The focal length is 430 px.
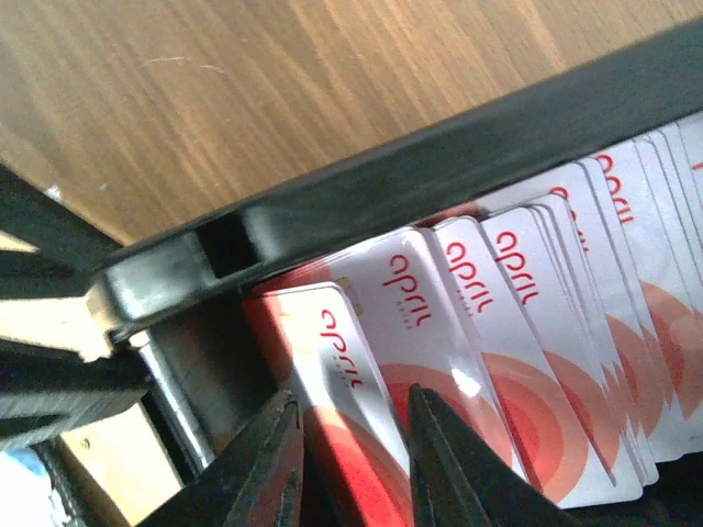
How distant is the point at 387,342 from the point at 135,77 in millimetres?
105

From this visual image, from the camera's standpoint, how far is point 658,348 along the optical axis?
10.8 cm

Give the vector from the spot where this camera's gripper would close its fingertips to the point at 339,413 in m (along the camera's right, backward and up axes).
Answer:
(-0.004, -0.010, -0.004)

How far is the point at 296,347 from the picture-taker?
106mm

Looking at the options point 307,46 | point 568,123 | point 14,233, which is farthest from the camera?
point 307,46

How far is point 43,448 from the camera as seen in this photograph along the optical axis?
140mm

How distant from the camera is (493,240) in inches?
4.06

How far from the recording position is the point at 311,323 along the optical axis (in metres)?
0.101

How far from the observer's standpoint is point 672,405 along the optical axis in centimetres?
11.1

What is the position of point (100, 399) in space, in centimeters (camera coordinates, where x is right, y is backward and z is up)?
(-5.2, -8.8, -2.8)

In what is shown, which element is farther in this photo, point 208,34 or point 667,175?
point 208,34

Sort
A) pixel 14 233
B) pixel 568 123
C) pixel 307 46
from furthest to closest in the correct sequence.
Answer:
1. pixel 307 46
2. pixel 14 233
3. pixel 568 123

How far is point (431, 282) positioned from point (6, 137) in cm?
13.4

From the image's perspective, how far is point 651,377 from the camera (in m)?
0.110

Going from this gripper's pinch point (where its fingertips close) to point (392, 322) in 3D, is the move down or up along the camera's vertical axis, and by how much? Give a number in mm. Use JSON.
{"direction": "up", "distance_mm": 19}

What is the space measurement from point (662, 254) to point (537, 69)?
59mm

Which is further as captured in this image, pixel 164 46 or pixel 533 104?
pixel 164 46

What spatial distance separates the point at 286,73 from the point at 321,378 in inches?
3.36

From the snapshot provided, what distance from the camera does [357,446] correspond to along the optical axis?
0.107 m

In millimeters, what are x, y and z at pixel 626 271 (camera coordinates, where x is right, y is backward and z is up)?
(68, -106, -2)

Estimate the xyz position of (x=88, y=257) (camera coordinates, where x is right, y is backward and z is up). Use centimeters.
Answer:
(-6.6, -10.6, 0.2)

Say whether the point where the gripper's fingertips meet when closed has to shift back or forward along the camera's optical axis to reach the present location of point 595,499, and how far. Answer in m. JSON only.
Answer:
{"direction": "forward", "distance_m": 0.018}

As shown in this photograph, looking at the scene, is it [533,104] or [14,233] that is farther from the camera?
[14,233]

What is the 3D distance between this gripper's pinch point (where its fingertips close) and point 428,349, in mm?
23

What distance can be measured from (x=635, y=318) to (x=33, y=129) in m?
0.178

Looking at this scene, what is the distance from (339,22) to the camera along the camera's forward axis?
0.393ft

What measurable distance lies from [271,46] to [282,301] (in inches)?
2.90
